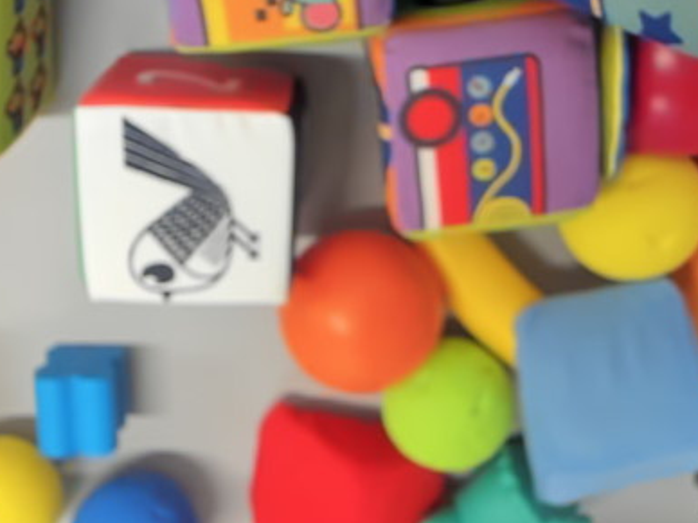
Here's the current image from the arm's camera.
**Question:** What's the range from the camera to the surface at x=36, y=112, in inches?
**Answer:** 15.0 inches, roughly.

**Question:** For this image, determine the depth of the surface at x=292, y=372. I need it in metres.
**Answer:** Close to 0.451 metres.

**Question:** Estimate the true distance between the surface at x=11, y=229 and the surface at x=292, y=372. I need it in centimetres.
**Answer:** Roughly 14.8 centimetres in a straight line.

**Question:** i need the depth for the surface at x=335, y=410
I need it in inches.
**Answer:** Somewhere near 17.9 inches.

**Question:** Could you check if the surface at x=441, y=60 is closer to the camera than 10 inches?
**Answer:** no

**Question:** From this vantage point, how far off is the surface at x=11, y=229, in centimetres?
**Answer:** The surface at x=11, y=229 sits about 42.0 centimetres away.

